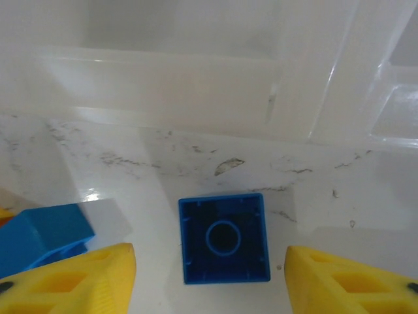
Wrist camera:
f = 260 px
Relative to the gripper, where exactly is the upside-down blue brick near (x=224, y=239): left/right, above/below, ahead/behind? Give it in mm.
5 millimeters right, 2 millimeters up and 8 millimeters forward
